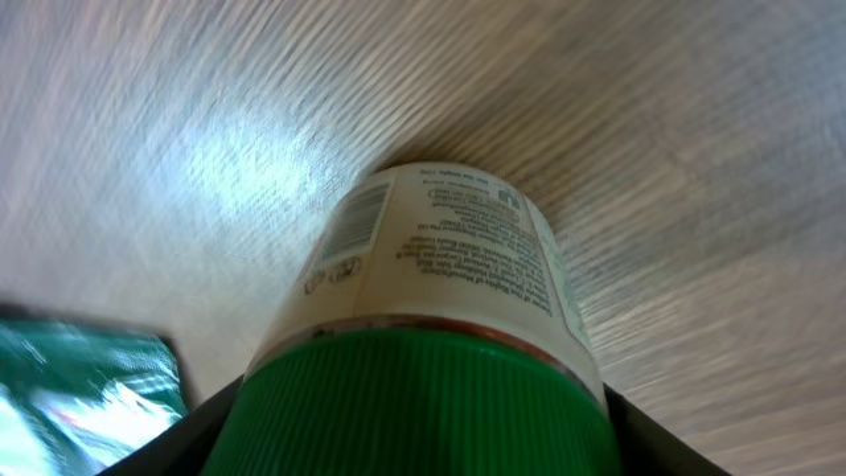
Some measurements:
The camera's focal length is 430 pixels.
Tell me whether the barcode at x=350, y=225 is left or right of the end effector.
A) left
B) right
A)
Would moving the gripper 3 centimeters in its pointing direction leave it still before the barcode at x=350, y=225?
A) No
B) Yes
A)
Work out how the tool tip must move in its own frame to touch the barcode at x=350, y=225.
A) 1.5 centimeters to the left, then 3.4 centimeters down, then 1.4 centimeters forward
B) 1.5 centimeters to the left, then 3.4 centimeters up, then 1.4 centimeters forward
B)
